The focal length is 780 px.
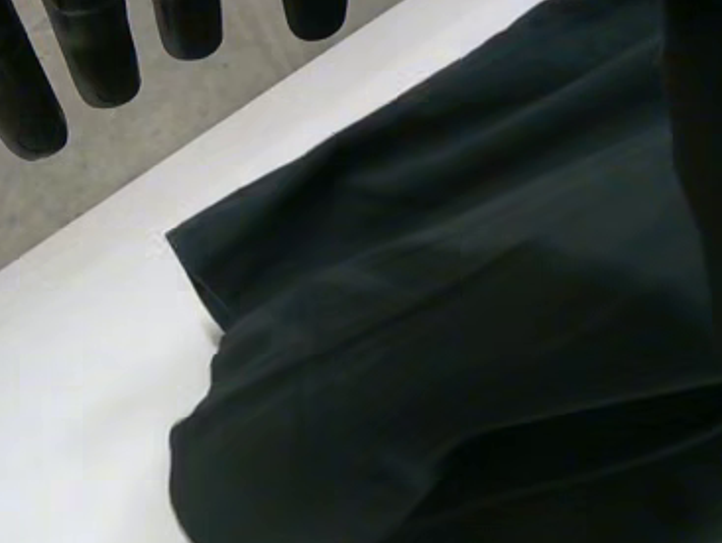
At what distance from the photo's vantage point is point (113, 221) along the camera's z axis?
60.3 centimetres

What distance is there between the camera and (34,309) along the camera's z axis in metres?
0.516

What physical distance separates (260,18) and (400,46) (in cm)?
15.9

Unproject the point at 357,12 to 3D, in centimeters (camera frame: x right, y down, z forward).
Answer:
(-0.4, -23.7, 72.9)

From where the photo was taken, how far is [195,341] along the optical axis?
35.3 centimetres

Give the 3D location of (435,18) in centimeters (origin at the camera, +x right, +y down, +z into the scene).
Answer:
(5.8, -19.8, 62.5)

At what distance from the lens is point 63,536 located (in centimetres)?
27.3

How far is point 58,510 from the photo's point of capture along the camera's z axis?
0.945ft

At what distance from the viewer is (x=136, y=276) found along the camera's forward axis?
0.467m

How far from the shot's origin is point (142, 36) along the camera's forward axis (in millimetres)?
658

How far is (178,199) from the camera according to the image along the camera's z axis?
562 millimetres

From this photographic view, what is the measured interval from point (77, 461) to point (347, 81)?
37.8 centimetres

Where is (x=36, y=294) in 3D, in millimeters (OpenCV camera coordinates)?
(-232, 16, 545)

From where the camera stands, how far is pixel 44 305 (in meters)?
0.512
